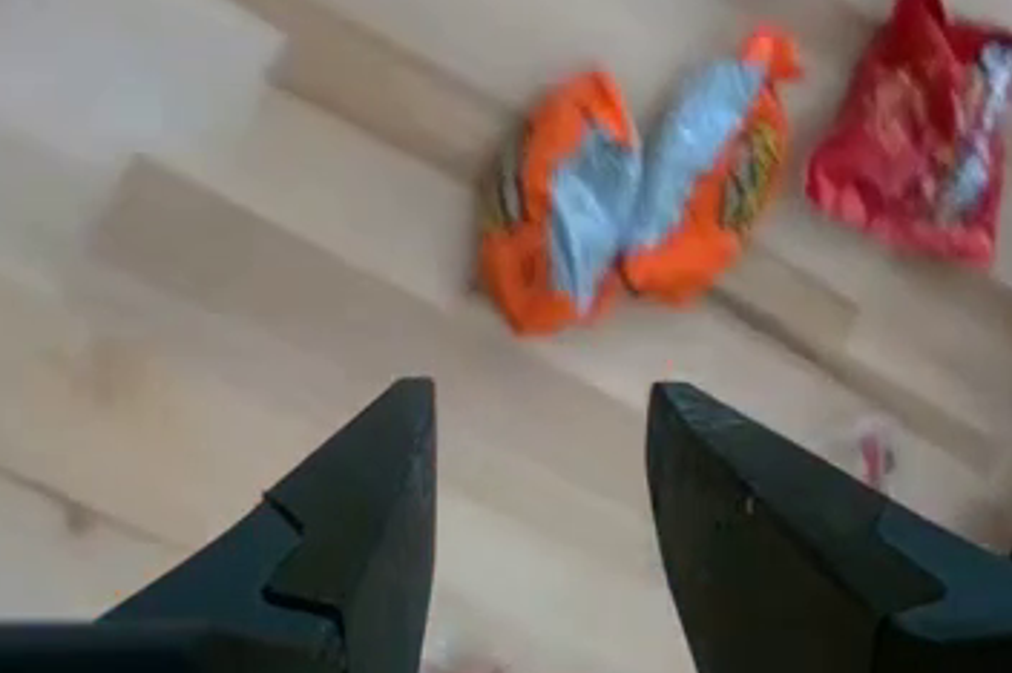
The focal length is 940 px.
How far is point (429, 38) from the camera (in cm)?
24.3
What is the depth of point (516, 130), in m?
0.252
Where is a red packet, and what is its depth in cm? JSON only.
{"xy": [907, 162], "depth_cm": 26.4}
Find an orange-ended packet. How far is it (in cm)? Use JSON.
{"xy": [717, 159], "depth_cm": 24.8}
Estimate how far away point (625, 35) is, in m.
0.254
